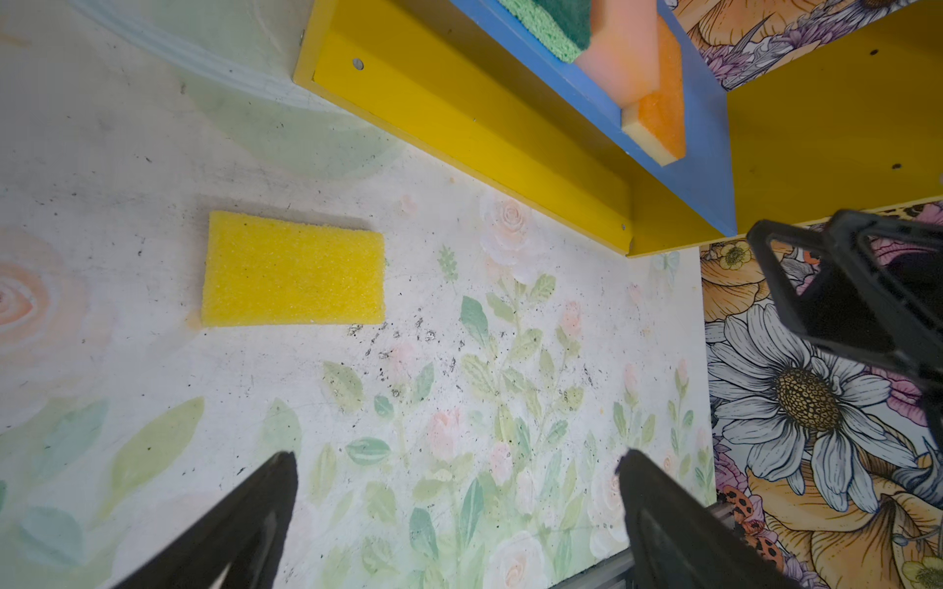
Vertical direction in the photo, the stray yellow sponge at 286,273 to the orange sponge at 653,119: up.
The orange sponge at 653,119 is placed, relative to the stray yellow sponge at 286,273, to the right in this shot.
